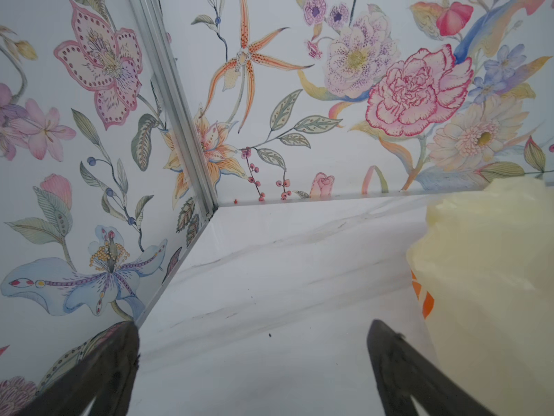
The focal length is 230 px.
Give me the range from the camera to the surface at 316,213. In mm, please.

446 millimetres

Tell me how far into the scene the surface at 407,397 sits, measured from the camera. In mm, please.

85 millimetres

What's nearer the camera in this picture, the surface at 301,85 or the surface at 114,176?

The surface at 114,176

What is the depth value of the surface at 269,330 (mm)?

268 millimetres

